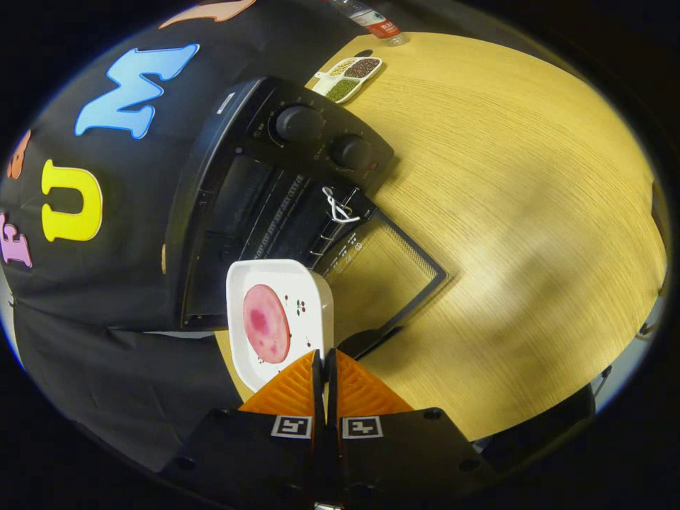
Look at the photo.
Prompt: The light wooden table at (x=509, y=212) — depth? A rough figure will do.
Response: Roughly 170 millimetres.

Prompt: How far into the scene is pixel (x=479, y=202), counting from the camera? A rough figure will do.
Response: 193 millimetres from the camera.

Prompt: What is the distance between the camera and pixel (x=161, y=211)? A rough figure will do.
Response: That's 511 millimetres.

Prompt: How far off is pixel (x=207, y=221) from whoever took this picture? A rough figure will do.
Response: Close to 178 millimetres.

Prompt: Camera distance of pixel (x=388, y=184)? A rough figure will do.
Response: About 272 millimetres from the camera.

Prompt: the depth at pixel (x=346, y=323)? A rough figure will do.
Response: Depth: 291 millimetres.

